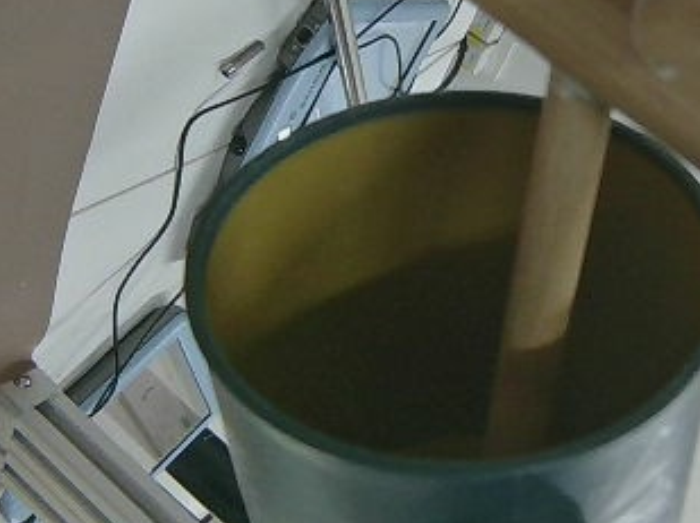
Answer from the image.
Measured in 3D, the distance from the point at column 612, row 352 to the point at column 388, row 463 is 67 mm.
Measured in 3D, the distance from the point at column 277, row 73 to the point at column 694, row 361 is 767 mm.
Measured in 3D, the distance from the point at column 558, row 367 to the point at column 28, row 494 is 522 mm.
